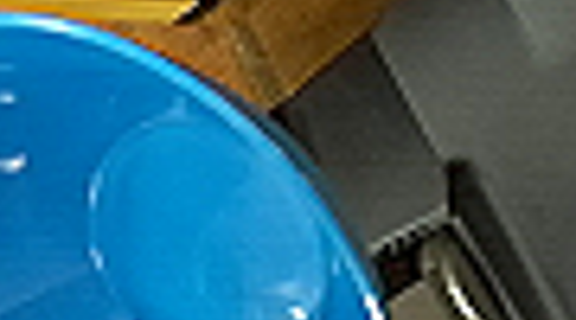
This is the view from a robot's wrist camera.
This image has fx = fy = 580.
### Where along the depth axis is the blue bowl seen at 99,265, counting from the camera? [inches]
8.0 inches

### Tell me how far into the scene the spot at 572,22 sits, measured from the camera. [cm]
50.4 centimetres

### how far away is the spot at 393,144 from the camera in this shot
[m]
0.662 metres

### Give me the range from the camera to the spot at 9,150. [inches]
7.0 inches

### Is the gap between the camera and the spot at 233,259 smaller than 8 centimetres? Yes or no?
no

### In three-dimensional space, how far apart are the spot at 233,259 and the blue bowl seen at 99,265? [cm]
5.1 centimetres

